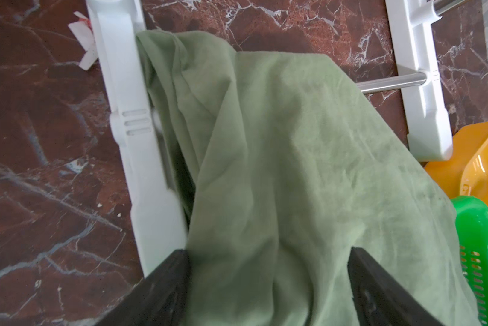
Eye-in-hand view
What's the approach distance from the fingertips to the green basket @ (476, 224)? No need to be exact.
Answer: 10 centimetres
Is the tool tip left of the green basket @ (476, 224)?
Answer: yep
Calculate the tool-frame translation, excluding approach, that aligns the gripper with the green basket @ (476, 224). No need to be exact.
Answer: right: 23 centimetres, down: 9 centimetres
